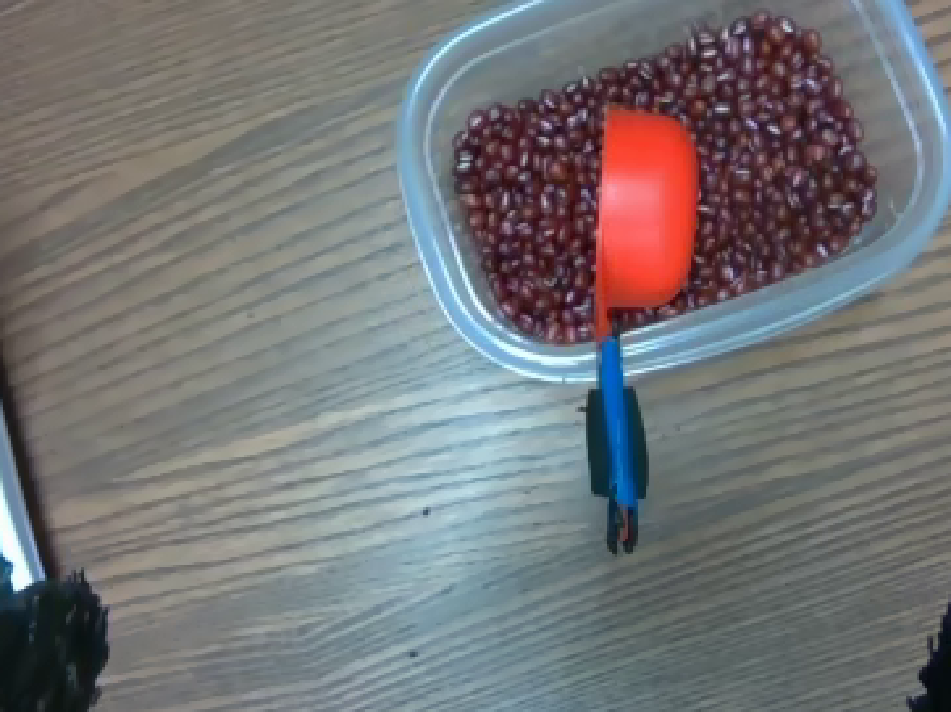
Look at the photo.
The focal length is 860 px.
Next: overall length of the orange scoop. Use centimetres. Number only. 5.8
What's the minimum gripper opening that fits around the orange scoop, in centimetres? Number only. 2.9
